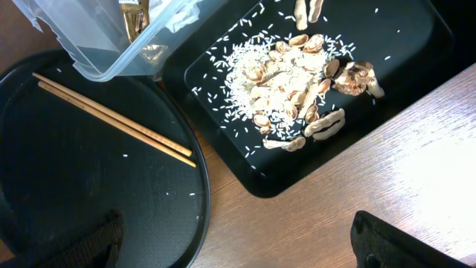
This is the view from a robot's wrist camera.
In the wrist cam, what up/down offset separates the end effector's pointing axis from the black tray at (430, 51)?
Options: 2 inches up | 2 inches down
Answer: 2 inches up
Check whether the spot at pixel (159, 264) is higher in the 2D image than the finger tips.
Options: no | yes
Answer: no
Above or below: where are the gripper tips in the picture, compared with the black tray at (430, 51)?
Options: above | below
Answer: below
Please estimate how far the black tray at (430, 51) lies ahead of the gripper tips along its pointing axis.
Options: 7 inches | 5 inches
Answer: 7 inches
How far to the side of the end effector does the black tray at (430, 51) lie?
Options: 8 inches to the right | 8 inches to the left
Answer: 8 inches to the right
